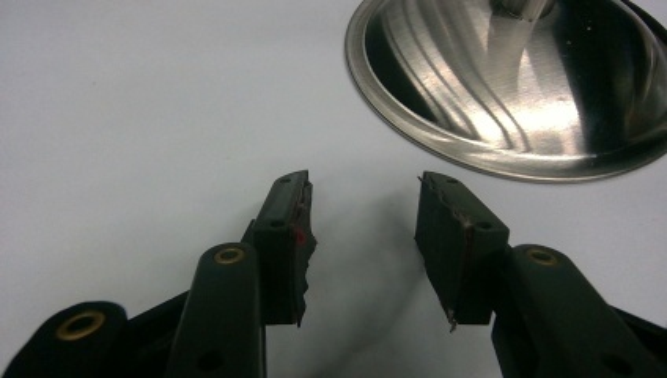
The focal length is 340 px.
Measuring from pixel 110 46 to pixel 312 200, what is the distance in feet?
0.441

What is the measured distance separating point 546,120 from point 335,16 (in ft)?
0.361

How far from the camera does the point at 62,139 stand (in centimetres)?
13.6

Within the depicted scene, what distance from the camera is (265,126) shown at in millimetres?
136

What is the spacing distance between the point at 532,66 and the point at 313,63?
0.303 ft

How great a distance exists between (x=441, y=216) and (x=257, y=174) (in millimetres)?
72

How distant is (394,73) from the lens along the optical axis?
144 mm

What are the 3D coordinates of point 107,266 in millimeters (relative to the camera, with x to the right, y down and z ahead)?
(-72, 24, 108)

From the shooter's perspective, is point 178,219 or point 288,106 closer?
point 178,219

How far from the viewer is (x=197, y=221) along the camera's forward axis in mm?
115

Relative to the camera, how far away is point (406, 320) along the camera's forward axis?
9.7 cm

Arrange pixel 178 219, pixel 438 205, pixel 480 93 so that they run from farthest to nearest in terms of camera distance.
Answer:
pixel 480 93 > pixel 178 219 > pixel 438 205

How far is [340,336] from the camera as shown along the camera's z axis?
95 millimetres

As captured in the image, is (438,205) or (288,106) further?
(288,106)

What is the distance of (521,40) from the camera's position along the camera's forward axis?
14.4 cm

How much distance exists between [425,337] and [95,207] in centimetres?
11.7

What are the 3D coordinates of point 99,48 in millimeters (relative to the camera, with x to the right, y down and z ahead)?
(-114, -69, 165)

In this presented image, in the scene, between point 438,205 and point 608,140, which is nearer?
point 438,205

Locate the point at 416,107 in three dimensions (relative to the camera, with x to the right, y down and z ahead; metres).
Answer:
(0.032, -0.032, 0.133)

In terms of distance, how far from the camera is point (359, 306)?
0.099 meters

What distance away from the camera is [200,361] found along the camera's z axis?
4.3 centimetres

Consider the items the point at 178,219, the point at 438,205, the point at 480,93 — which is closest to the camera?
the point at 438,205
